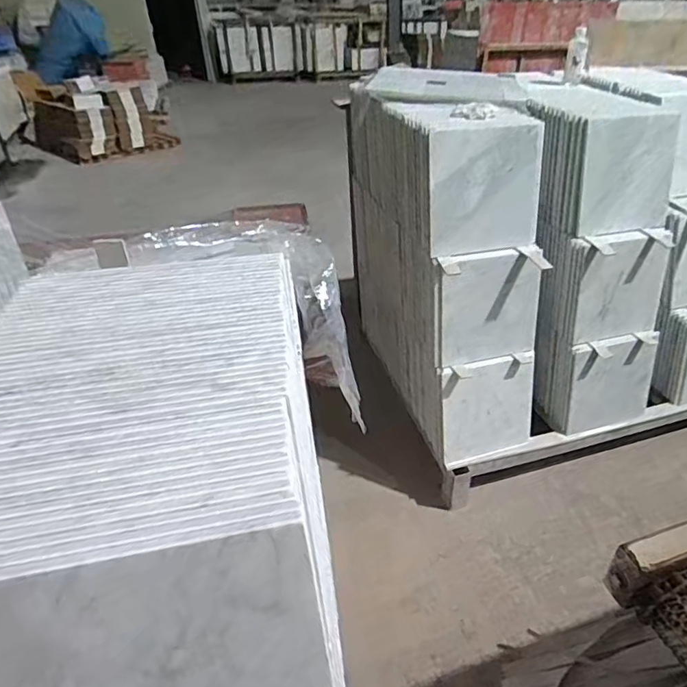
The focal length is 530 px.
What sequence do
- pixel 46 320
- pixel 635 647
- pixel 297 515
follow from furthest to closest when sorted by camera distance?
pixel 635 647 > pixel 46 320 > pixel 297 515

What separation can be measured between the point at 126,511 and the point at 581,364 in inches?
57.89

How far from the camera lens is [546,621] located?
4.286 ft

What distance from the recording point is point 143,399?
46.9 centimetres

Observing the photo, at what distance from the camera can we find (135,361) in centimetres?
52.3

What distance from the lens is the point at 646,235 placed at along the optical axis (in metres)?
1.46

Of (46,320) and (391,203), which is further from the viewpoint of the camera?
(391,203)

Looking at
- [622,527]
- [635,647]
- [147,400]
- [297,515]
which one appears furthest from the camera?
[622,527]

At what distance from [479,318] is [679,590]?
0.90 m

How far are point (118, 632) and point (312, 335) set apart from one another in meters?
0.79

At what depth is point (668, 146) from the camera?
1.46 meters

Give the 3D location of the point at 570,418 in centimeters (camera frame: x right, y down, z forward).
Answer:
(73.3, 24.1, 162.7)

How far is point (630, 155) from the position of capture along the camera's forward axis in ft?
4.69

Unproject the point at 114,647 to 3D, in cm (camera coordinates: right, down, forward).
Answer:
(-14.9, 20.1, 35.2)

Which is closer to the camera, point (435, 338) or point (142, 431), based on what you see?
point (142, 431)

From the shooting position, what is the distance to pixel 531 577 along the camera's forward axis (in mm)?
1415

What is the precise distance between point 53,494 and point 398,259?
1.35m

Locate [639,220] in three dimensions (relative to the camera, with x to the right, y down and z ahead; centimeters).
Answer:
(88.2, -36.0, 153.4)

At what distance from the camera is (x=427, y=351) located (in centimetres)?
151.2

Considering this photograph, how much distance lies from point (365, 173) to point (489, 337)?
0.72 metres

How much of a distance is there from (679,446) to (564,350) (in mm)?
618

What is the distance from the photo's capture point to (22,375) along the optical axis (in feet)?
1.70

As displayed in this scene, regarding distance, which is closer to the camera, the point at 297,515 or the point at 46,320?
the point at 297,515
